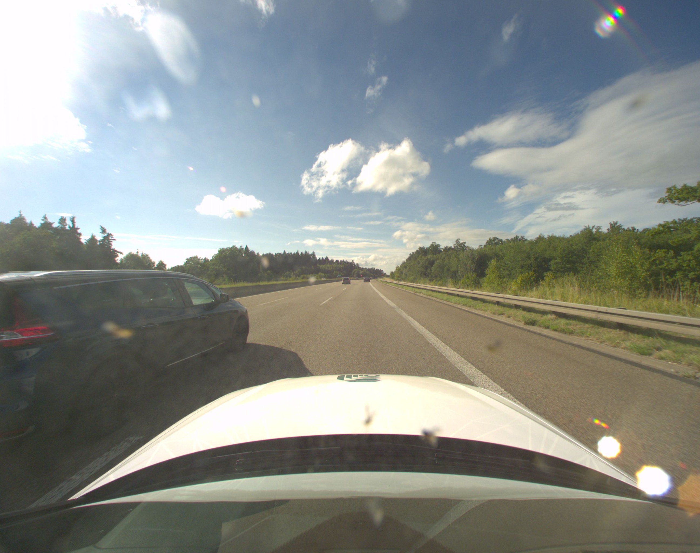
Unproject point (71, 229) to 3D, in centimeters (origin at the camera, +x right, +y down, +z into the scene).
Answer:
(-7741, -1213, 7154)

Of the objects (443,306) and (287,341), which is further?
(443,306)

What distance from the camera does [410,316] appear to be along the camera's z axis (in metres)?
10.1

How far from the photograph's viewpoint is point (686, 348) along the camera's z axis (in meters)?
4.61

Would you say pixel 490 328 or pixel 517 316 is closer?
pixel 490 328

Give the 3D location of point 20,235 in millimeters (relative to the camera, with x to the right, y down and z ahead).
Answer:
(-82607, -9581, 64753)

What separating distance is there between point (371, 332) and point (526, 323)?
4948 millimetres

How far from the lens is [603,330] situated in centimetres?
631

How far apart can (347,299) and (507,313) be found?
35.0 ft

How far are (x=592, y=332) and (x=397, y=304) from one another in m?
8.70

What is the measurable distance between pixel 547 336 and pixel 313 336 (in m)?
5.95

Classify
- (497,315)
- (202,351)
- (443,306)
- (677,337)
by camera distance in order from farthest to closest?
1. (443,306)
2. (497,315)
3. (677,337)
4. (202,351)

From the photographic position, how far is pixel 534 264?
151 feet

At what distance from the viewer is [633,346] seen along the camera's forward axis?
5.11 m

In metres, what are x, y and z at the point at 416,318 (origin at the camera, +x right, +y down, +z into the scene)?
(2.22, 1.56, 9.49)

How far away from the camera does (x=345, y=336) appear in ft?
21.9

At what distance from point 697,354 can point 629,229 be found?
7087 centimetres

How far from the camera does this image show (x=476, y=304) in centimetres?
1220

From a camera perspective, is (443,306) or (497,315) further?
(443,306)

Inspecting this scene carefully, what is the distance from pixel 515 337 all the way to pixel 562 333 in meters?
1.36

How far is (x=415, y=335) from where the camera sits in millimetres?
6745

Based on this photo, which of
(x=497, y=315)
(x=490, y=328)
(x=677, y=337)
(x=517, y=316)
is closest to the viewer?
(x=677, y=337)

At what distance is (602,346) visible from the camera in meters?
5.56
